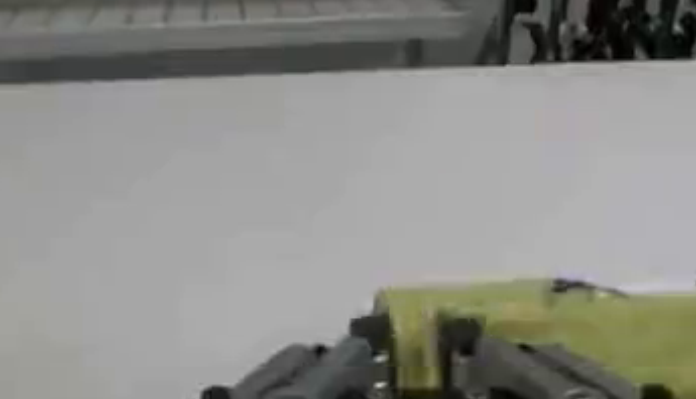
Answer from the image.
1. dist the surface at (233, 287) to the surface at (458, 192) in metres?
0.152 m.
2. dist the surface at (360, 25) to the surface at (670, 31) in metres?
0.675 m.
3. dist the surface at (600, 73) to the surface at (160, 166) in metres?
0.404 m.
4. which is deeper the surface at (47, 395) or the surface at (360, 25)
The surface at (360, 25).
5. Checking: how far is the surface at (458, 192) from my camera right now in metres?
0.394 m.
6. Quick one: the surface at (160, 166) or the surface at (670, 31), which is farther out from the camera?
The surface at (670, 31).
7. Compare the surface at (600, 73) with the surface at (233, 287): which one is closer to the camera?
The surface at (233, 287).
